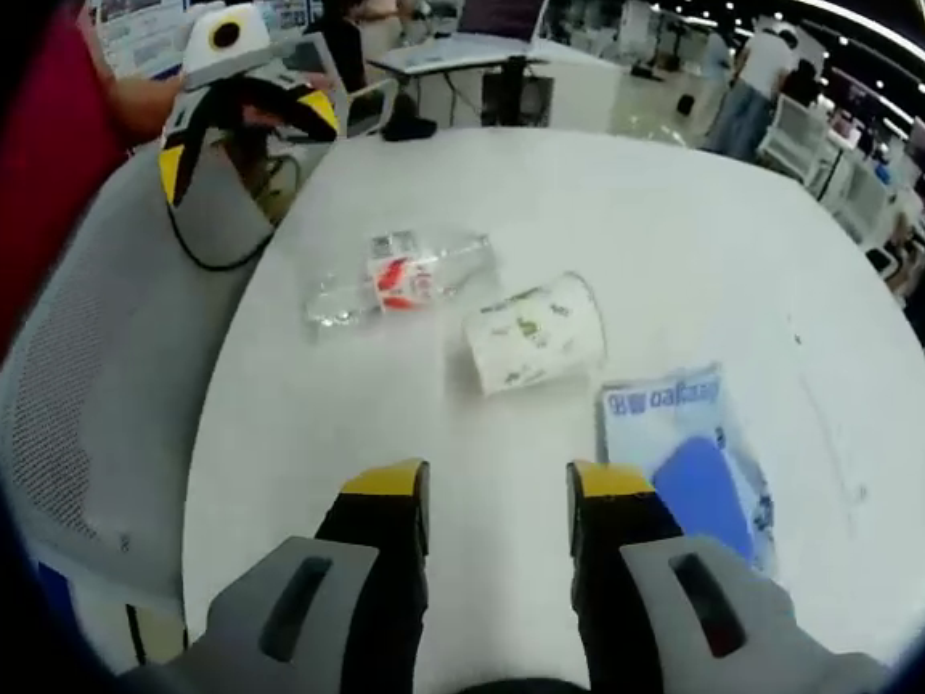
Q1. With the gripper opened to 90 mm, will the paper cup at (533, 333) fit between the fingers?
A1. yes

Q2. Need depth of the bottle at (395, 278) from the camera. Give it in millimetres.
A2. about 239 mm

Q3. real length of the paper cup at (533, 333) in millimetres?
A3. about 79 mm

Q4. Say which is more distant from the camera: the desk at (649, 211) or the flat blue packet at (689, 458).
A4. the desk

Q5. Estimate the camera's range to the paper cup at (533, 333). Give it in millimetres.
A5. about 197 mm

